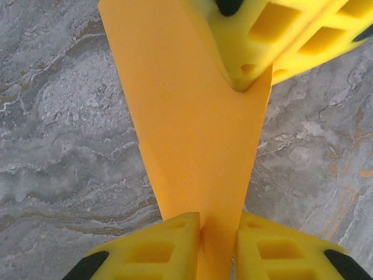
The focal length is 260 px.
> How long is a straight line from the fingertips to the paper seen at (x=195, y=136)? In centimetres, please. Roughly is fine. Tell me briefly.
The separation between the fingertips and the paper seen at (x=195, y=136) measures 4 cm.
